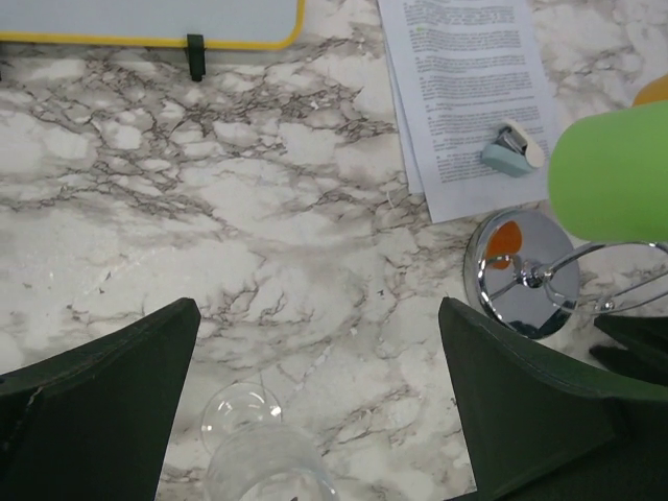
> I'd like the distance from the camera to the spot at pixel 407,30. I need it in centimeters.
43.3 centimeters.
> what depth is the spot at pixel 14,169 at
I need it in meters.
It's roughly 0.314 meters from the lens.
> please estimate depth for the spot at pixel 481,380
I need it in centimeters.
Approximately 10.9 centimeters.
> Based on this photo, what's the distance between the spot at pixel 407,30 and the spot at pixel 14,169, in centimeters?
I'd say 38.8 centimeters.
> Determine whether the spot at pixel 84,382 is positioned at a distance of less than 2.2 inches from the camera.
no
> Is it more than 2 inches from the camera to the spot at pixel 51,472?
yes
